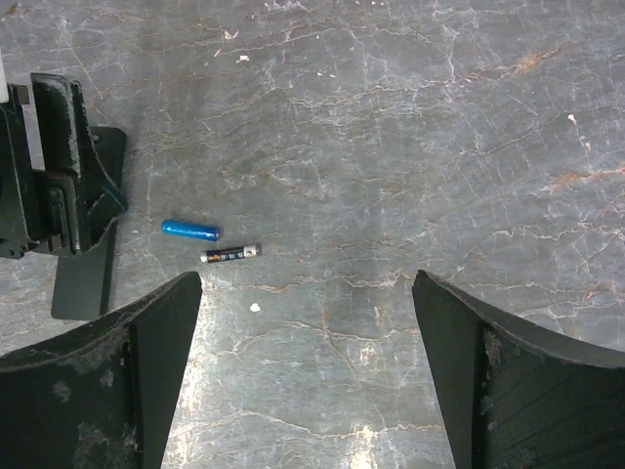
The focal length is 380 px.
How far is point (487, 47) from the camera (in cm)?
30.8
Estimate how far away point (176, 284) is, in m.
0.13
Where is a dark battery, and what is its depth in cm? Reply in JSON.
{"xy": [255, 249], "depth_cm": 28.6}
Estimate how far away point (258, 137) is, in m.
0.30
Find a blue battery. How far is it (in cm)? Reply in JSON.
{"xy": [189, 230], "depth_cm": 28.8}
